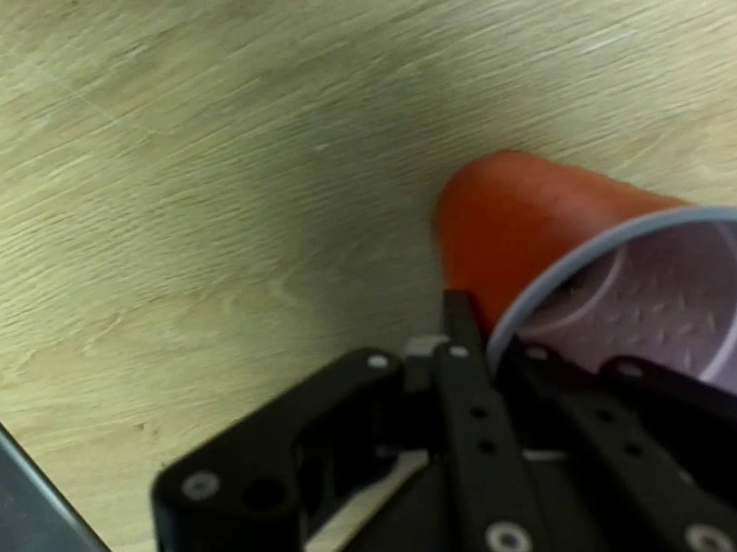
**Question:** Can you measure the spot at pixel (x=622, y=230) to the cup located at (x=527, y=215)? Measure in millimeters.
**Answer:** 39 mm

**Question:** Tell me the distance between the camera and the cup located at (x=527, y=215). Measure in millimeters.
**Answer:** 160 mm

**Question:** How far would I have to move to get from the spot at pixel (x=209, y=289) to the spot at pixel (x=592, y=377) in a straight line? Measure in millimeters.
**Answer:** 200 mm

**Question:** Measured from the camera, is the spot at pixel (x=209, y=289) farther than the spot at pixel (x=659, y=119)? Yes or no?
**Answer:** yes

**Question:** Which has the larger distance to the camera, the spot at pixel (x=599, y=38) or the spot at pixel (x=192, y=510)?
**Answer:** the spot at pixel (x=599, y=38)

